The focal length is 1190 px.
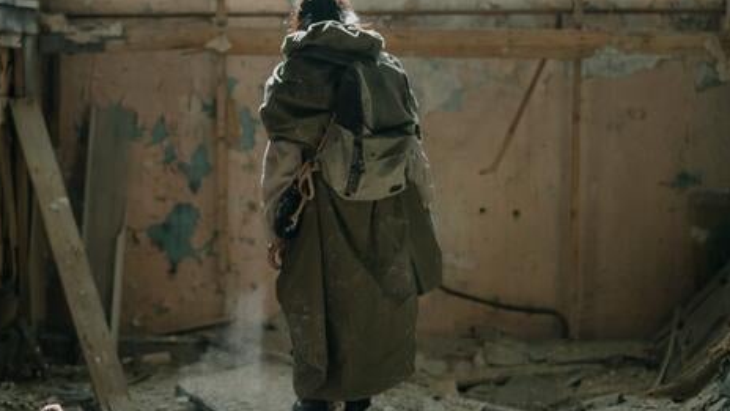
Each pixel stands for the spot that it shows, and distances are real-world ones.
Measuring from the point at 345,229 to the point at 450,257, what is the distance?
74.3 inches

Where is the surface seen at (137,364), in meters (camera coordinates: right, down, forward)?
(-1.11, 0.78, 5.83)

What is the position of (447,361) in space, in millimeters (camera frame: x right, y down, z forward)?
(408, 769, 5868)

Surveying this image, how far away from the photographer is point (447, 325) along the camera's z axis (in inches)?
239

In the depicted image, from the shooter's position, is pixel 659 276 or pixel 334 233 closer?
pixel 334 233

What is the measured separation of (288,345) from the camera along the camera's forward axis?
591cm

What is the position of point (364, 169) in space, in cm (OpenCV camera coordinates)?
(0, -12, 409)

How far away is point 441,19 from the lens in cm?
588

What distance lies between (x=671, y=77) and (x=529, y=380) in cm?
165

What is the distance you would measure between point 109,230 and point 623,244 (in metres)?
2.58

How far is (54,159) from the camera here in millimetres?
5661

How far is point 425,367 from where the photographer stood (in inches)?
228

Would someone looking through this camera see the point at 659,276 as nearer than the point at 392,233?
No

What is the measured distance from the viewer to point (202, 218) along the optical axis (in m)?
6.00

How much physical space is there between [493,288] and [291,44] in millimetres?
2334

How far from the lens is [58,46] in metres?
5.85

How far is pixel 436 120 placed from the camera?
5.95m

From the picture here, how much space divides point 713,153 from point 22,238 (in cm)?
343

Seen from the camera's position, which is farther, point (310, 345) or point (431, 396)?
point (431, 396)

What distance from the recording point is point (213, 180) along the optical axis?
5.99 metres

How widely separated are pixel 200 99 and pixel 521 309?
1.93 meters
